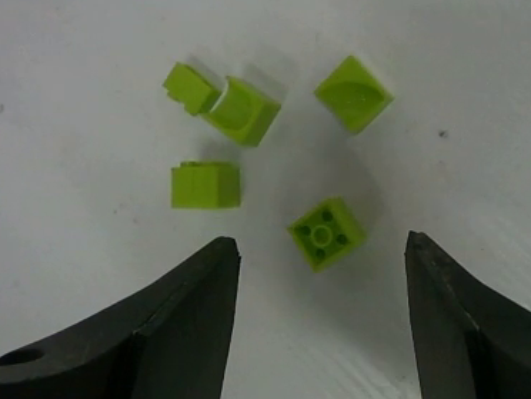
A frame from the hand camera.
After a horizontal flip of the picture, would the green brick at pixel (244, 113) sit further to the right or left than the lime green lego at pixel (349, 92)?
=> Right.
If you traced a finger across the picture starting from its right side, would it hit the lime green lego at pixel (349, 92) after the square lime brick at pixel (200, 183)?
=> No.
Reading the image from its top edge downward, does the green brick at pixel (244, 113) come after the square lime brick at pixel (200, 183)?
=> No.
